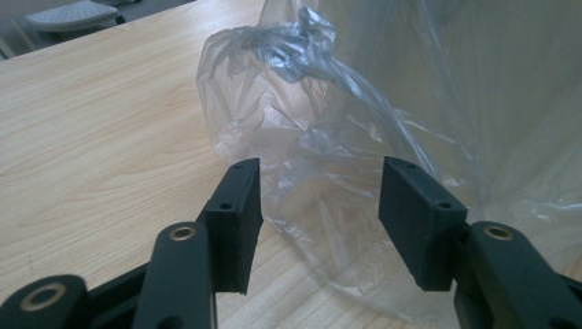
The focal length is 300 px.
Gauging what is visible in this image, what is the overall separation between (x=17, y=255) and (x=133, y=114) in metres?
0.123

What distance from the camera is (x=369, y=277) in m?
0.152

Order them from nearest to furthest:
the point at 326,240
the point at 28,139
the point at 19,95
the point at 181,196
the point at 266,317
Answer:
the point at 266,317 → the point at 326,240 → the point at 181,196 → the point at 28,139 → the point at 19,95

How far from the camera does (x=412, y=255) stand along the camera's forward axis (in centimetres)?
7.7

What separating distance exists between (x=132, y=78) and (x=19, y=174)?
0.119m

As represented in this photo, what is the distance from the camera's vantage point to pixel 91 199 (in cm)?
19.0

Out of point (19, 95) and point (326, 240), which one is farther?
point (19, 95)

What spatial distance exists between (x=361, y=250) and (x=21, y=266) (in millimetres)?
187

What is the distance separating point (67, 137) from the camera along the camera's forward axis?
9.00 inches

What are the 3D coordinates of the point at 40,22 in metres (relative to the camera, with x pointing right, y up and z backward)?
(-1.255, 0.710, -1.477)

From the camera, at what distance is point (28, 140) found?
0.228 m

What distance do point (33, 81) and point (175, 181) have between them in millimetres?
209

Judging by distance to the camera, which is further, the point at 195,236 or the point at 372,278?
the point at 372,278

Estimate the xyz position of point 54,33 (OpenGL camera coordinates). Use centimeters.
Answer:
(-126.8, 69.9, -157.5)

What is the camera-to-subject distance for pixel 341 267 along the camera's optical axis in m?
0.156

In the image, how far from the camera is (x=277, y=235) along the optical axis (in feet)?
0.555

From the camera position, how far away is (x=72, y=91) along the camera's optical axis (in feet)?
0.881

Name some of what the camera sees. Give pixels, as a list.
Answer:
- bag [309,103]
